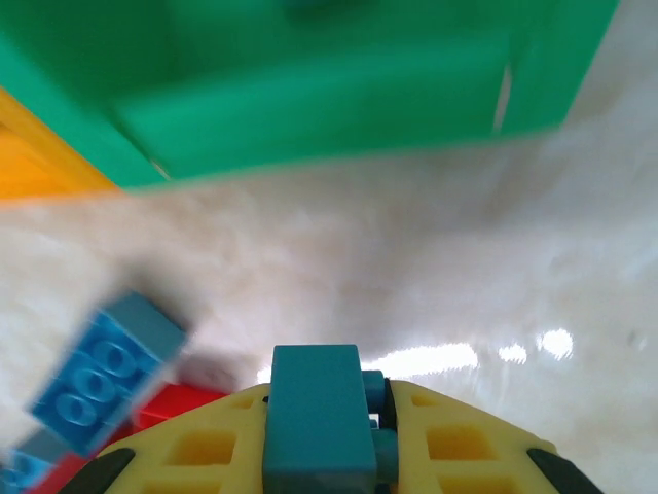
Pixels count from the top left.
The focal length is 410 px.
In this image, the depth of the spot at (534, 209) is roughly 130 mm.
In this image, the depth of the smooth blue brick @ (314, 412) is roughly 78 mm.
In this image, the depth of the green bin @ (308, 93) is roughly 92 mm.
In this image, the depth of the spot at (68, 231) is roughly 165 mm.
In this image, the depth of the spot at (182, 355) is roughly 169 mm.
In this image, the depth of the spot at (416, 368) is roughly 151 mm.
